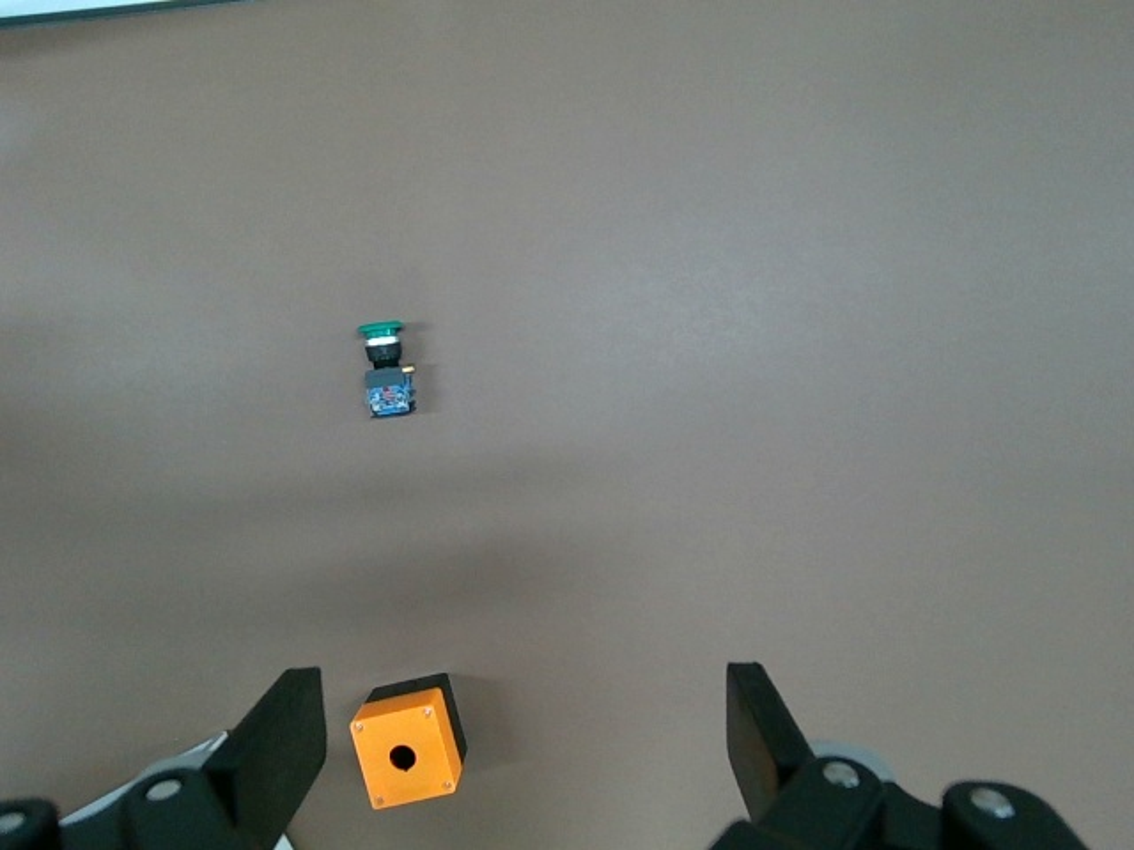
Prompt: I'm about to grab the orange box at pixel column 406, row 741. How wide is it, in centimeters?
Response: 8.5

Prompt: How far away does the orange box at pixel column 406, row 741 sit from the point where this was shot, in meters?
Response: 0.562

